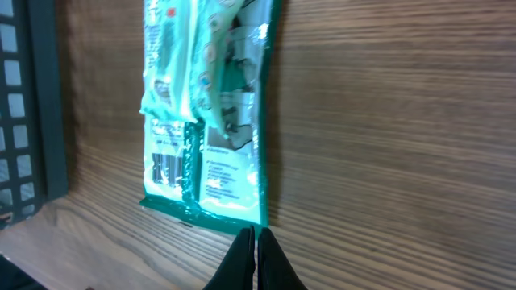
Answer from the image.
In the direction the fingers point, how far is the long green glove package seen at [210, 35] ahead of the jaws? 11.2 centimetres
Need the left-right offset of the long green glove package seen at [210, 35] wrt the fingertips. Left: 3.0 centimetres
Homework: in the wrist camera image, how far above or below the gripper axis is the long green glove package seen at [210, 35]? Up: 6.5 centimetres
